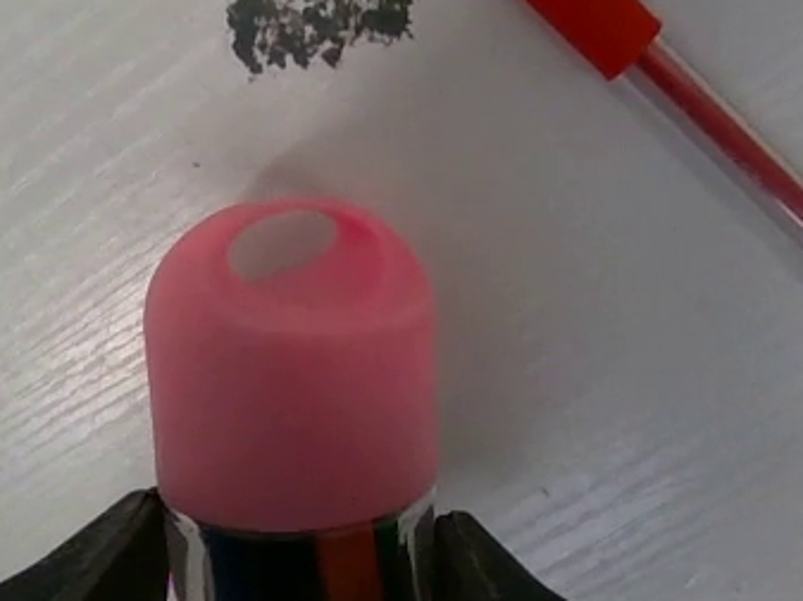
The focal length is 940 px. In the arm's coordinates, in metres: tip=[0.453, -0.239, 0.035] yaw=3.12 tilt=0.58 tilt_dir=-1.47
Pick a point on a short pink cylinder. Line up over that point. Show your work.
Short pink cylinder: at (289, 385)
Going straight down, the gripper lands at: (298, 521)
Error right in the picture ≈ 0.000 m
Error up in the picture ≈ 0.025 m
Picture right, in the arm's axes = (cos(yaw), sin(yaw)) = (cos(3.12), sin(3.12)) = (-1.000, 0.022)
Picture up, in the arm's axes = (-sin(yaw), cos(yaw)) = (-0.022, -1.000)
Move = error right × picture right + error up × picture up = 0.000 × (-1.000, 0.022) + 0.025 × (-0.022, -1.000) = (-0.001, -0.025) m
New position = tip + move = (0.453, -0.239) + (-0.001, -0.025) = (0.452, -0.264) m
Distance to move = √((-0.001)² + (-0.025)²) = 0.025 m
Lined up to begin with (within 0.02 m)? 0.025 ≥ 0.02, so no
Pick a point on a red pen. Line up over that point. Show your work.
Red pen: at (720, 132)
Going straight down, the gripper lands at: (298, 521)
Error right in the picture ≈ 0.063 m
Error up in the picture ≈ 0.059 m
Picture right, in the arm's axes = (cos(yaw), sin(yaw)) = (cos(3.12), sin(3.12)) = (-1.000, 0.022)
Picture up, in the arm's axes = (-sin(yaw), cos(yaw)) = (-0.022, -1.000)
Move = error right × picture right + error up × picture up = 0.063 × (-1.000, 0.022) + 0.059 × (-0.022, -1.000) = (-0.064, -0.058) m
New position = tip + move = (0.453, -0.239) + (-0.064, -0.058) = (0.389, -0.297) m
Distance to move = √((-0.064)² + (-0.058)²) = 0.086 m
Lined up to begin with (within 0.02 m)? 0.086 ≥ 0.02, so no
